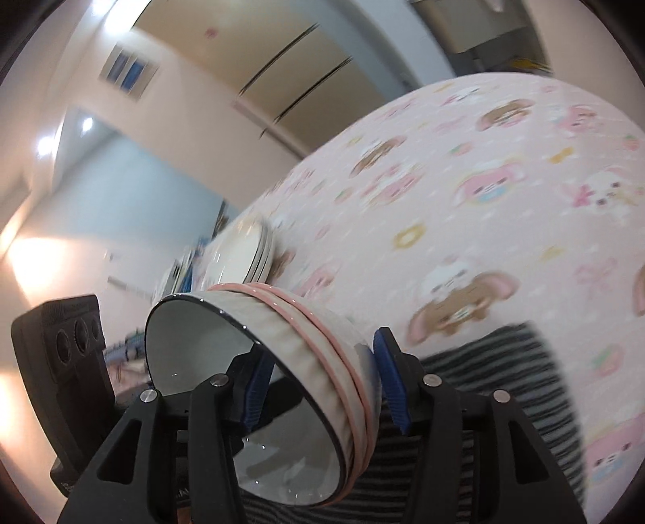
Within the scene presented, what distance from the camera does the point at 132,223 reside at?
229.7cm

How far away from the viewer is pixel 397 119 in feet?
1.148

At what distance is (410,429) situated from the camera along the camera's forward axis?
63 mm

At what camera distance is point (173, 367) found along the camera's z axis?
0.129 meters

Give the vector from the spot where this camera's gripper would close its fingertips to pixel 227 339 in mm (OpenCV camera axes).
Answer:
(-60, 8, 15)

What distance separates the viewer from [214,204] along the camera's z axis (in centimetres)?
360.5

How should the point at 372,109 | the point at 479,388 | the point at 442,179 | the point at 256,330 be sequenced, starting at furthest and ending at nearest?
the point at 372,109
the point at 442,179
the point at 479,388
the point at 256,330

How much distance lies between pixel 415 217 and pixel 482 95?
247 mm

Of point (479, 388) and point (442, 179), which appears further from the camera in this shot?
point (442, 179)

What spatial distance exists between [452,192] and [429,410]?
224mm

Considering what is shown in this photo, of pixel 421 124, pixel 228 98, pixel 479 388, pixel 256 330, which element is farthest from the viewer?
pixel 228 98

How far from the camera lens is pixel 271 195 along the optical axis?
550mm

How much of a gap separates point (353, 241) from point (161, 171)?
3819 millimetres

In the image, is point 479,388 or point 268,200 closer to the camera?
point 479,388

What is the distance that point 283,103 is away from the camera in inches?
40.55

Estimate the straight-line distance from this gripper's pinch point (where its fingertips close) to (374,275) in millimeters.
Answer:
133

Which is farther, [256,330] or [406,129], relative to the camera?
[406,129]

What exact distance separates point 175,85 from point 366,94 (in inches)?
51.70

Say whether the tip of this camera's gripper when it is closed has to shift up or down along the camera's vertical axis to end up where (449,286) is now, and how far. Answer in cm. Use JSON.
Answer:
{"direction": "up", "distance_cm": 2.2}

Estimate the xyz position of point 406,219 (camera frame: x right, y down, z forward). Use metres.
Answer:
(0.091, -0.054, 0.250)

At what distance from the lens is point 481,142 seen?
216mm

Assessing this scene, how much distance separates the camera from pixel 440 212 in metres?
0.223

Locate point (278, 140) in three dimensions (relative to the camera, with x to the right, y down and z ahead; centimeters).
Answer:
(-27.4, -82.5, 142.5)

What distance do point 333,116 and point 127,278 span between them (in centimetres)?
246.3

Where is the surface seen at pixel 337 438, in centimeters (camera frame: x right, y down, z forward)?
(0.5, 5.8, 7.0)

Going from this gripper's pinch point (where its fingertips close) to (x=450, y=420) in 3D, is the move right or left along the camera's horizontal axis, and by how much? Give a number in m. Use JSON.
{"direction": "right", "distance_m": 0.038}

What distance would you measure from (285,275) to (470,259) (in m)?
0.249
